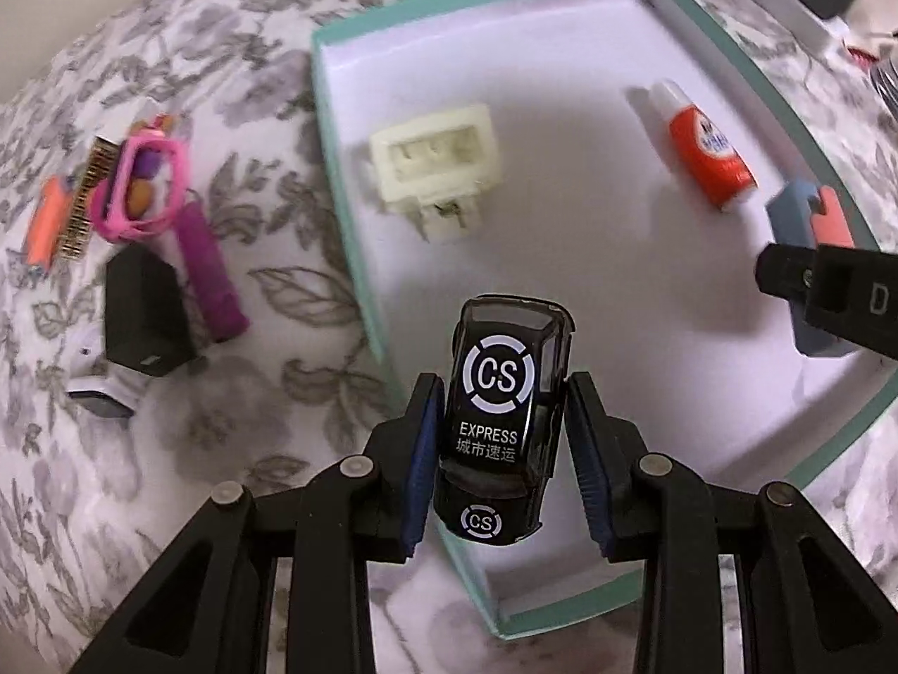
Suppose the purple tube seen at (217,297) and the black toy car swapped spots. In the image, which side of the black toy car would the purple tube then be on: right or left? Right.
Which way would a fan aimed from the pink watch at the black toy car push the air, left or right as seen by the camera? Right.
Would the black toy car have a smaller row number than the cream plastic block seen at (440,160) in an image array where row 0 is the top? No.
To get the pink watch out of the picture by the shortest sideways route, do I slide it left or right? Left.
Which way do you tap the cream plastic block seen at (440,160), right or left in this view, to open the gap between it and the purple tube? Right.
